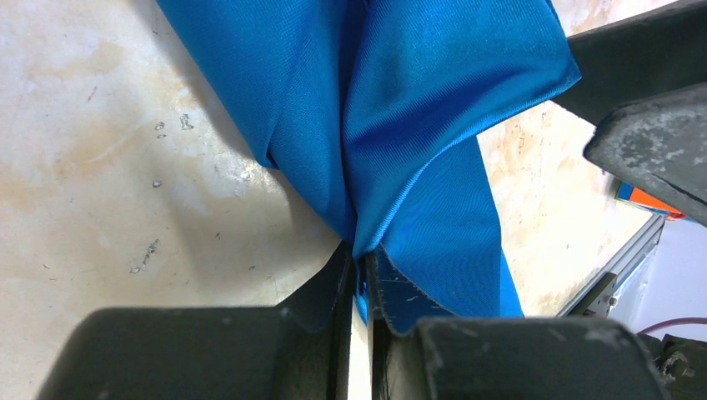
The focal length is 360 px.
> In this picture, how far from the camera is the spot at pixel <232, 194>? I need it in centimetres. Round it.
12cm
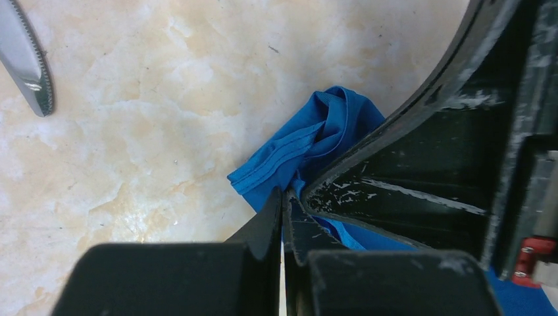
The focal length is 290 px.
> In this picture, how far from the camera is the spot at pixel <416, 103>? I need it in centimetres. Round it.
11cm
